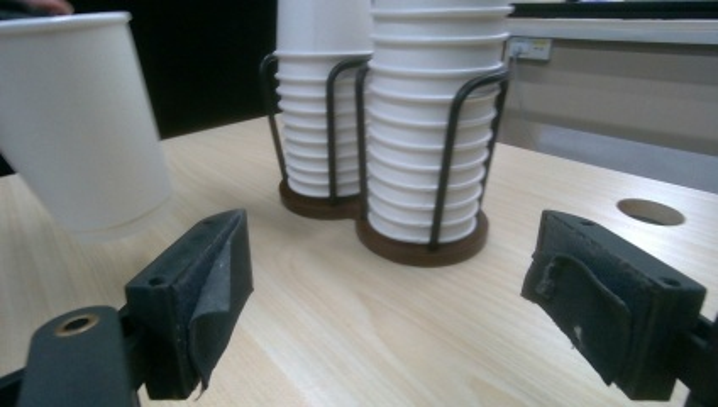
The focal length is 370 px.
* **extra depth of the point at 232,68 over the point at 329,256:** 48.0 cm.
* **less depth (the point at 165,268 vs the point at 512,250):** The point at 165,268.
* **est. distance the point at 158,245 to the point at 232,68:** 56.4 cm.
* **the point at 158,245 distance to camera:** 29.1 cm.
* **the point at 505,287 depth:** 23.8 cm.
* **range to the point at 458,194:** 24.8 cm.
